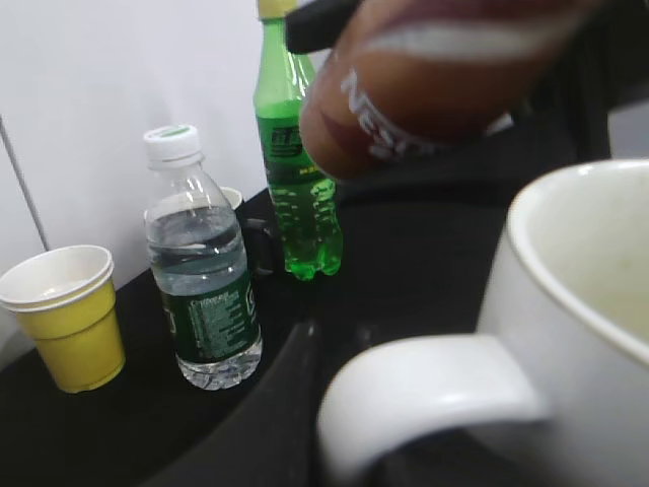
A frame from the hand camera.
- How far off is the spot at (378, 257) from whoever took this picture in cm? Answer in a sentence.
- From the viewpoint of this photo, the spot at (378, 257) is 47.7 centimetres away.
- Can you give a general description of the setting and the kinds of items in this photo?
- The photo shows a tilted view of a dark surface in front of a pale wall. Various drink containers are in view, including cups and bottles. A white mug with a handle is close to the camera.
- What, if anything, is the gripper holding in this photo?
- It appears to be holding a tilted brown container with Nescafé lettering.
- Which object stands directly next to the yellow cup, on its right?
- The clear water bottle
